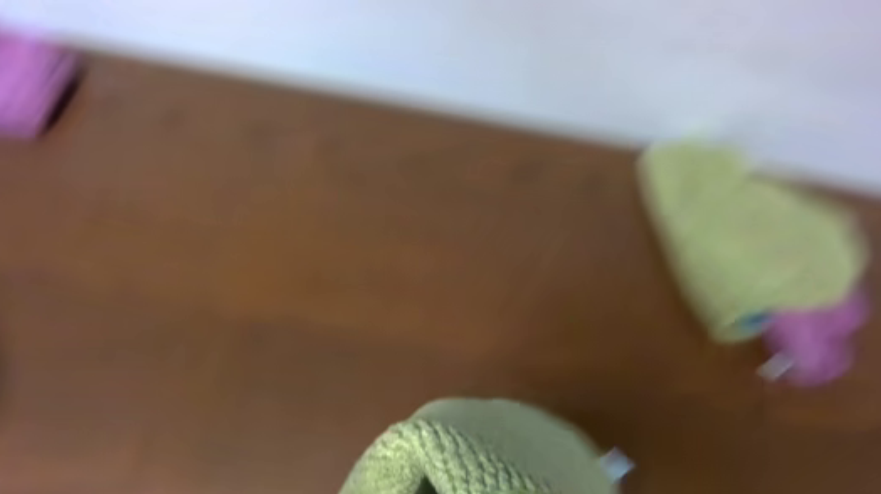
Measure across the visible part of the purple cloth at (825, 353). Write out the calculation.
Physical size ≈ 7.0 cm
Endpoints: (812, 309), (833, 378)
Apparent size = √((833 - 812)² + (378 - 309)²) = 72 px
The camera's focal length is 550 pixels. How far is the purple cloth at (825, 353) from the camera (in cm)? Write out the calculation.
Distance = focal length · physical size / apparent size = 550 · 7.0 / 72 = 53.5 cm
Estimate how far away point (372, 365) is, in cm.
52.3
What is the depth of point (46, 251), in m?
0.565
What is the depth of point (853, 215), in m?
0.679
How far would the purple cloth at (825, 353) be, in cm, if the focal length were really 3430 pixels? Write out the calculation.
Distance = focal length · physical size / apparent size = 3430 · 7.0 / 72 = 333.5 cm
